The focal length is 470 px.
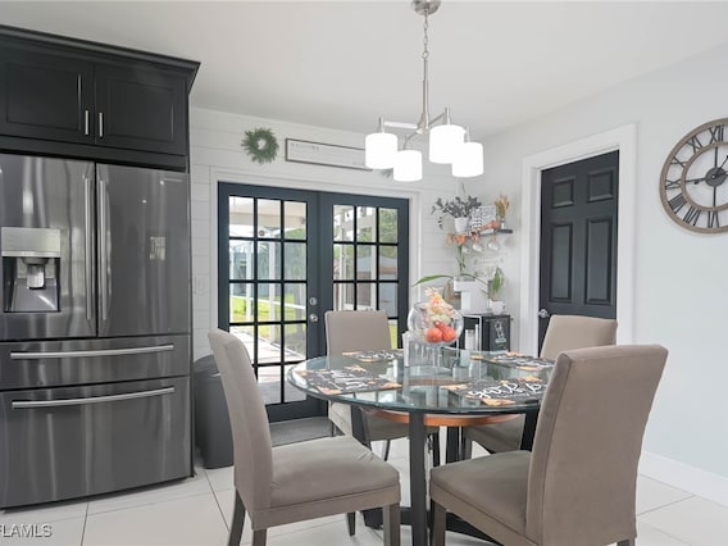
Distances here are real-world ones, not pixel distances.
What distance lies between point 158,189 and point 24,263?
776mm

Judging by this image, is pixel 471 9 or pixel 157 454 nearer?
pixel 471 9

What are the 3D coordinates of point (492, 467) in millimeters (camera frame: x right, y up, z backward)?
(488, -735, -1777)

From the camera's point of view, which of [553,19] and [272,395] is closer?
[553,19]

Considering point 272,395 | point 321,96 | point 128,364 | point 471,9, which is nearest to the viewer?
point 471,9

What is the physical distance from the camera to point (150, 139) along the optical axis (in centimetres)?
278

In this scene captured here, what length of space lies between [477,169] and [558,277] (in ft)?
6.34

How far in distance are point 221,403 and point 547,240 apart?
9.09 ft

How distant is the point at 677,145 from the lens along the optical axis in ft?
9.17

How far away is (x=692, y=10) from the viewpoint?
2.27 m

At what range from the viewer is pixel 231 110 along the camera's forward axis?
3.69 meters

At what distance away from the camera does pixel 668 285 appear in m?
2.87

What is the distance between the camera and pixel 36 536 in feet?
7.51

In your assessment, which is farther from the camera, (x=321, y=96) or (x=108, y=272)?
(x=321, y=96)

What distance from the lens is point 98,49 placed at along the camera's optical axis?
2599mm

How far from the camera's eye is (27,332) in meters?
2.49

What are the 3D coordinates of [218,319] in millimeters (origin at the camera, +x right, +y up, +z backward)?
(-1144, -368, -3737)

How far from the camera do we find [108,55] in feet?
8.66

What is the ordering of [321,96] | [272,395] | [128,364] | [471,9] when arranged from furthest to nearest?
[272,395] > [321,96] > [128,364] > [471,9]

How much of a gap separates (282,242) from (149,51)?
1716 mm

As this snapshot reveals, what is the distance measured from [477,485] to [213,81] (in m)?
2.88

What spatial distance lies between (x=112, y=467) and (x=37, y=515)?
1.26 ft

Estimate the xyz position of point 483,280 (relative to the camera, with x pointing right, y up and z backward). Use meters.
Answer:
(1.10, -0.06, -4.33)
